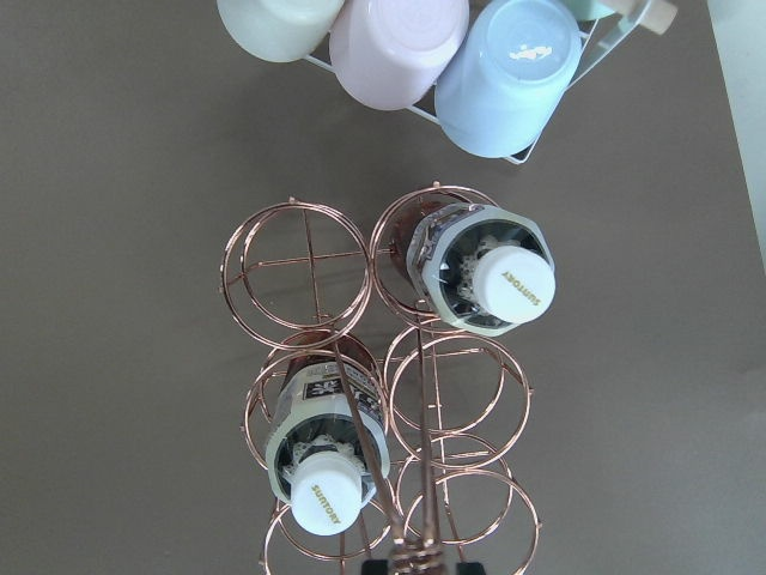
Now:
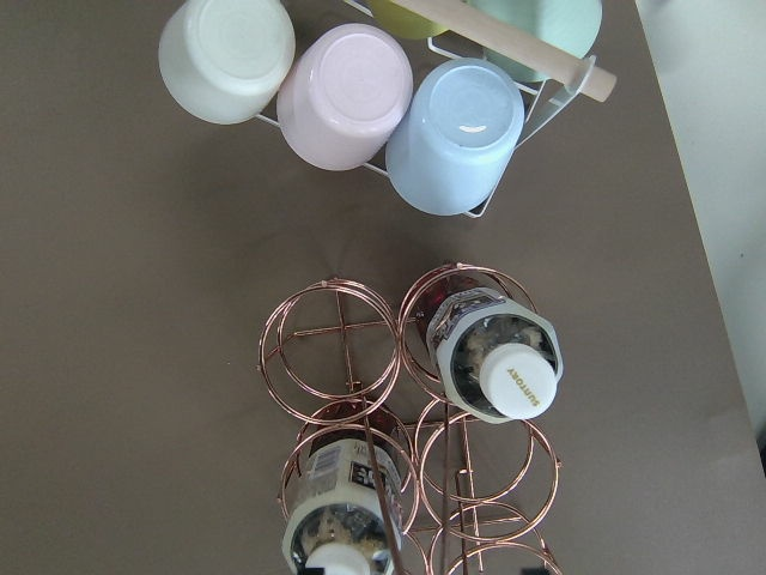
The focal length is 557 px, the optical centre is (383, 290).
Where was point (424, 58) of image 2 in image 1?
out of view
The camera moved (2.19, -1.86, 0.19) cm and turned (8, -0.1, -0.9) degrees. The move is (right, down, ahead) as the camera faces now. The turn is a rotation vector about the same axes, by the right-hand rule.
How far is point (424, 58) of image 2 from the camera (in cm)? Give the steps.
Match in image 1: out of view, so can't triangulate
Estimated depth ~ 43.3 cm
